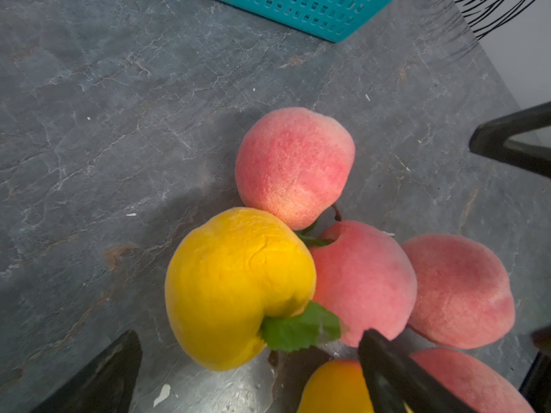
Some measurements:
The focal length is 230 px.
[INFO] the pink peach at (295, 155) left/right of gripper: Right.
[INFO] required vertical TCP shift to the pink peach at (295, 155), wrist frame: Up 5.5 cm.
[INFO] the turquoise basket at (330, 19) approach depth from the fingertips: 23.5 cm.
[INFO] camera range to the pink peach at (295, 155): 12.6 cm.
[INFO] hand lateral shift for the turquoise basket at (330, 19): Right 8.5 cm.
